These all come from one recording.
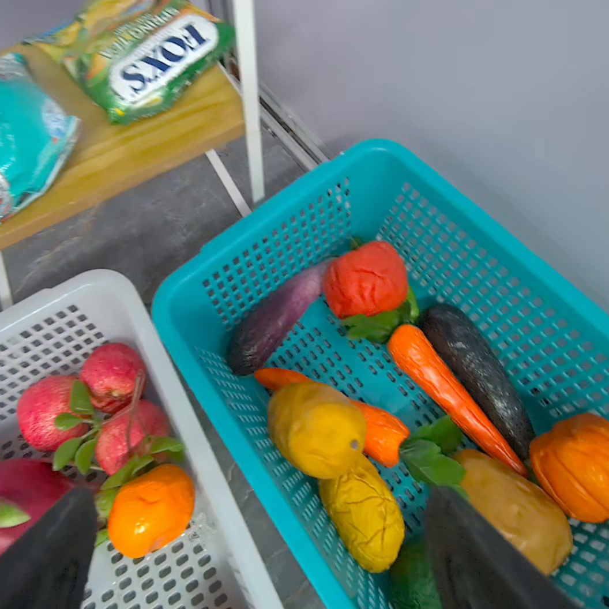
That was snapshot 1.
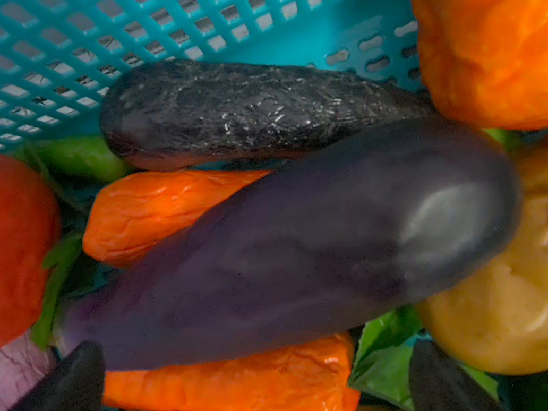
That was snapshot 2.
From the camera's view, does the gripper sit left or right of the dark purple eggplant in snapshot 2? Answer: left
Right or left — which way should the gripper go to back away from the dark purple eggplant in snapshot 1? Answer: left
